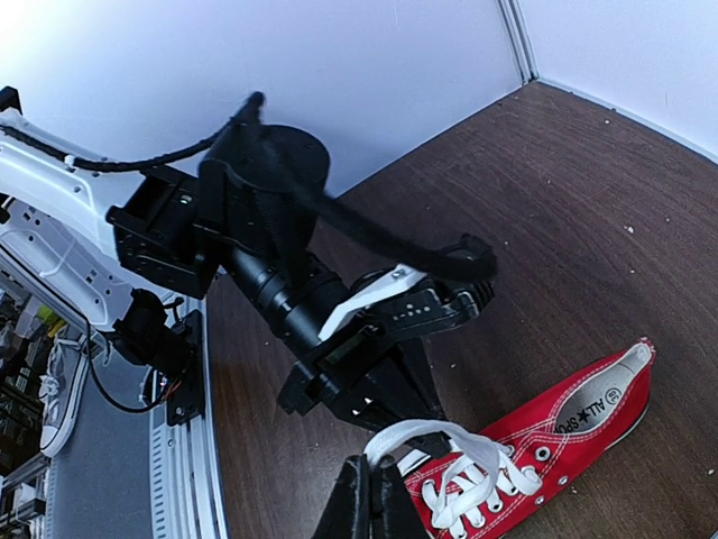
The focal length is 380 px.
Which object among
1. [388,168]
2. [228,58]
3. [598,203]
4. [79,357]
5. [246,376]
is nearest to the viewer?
[598,203]

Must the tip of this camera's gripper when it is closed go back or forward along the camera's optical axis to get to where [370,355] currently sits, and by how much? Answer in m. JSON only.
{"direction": "forward", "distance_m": 0.117}

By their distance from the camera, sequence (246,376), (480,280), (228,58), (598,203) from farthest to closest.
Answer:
(228,58) > (246,376) > (598,203) > (480,280)

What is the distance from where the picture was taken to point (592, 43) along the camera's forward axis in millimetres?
435

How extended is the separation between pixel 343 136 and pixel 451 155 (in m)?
0.187

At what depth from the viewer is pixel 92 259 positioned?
369 millimetres

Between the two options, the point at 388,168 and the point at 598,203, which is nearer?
the point at 598,203

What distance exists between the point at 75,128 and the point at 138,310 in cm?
32.3

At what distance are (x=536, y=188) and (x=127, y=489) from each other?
691 millimetres

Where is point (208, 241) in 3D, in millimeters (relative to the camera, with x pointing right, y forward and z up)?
(-101, 232, 16)

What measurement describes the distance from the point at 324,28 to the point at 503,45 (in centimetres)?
33.7

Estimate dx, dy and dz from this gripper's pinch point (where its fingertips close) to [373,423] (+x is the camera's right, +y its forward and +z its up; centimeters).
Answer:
(0.4, 14.0, -4.6)

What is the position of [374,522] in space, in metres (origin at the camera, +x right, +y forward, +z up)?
(0.002, 0.067, -0.053)

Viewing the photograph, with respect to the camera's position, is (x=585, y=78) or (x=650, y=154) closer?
(x=650, y=154)

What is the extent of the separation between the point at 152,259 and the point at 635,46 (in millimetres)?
603

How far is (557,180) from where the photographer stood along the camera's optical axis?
1.391ft

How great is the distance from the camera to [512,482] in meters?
0.203

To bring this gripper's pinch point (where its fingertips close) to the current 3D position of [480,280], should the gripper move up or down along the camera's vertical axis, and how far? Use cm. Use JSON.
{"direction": "up", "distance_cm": 4.9}

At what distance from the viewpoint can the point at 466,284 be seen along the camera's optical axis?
159 millimetres

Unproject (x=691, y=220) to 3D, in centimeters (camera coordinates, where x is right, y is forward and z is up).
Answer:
(34.8, 29.9, 4.9)

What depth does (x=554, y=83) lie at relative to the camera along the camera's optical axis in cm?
57.2

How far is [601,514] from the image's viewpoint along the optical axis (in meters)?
0.200

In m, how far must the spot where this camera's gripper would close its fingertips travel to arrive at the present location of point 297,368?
0.108

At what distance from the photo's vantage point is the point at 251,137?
0.655ft

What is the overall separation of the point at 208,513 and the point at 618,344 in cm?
45.3

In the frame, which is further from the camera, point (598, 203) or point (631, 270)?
point (598, 203)

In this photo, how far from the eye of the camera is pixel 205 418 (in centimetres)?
43.7
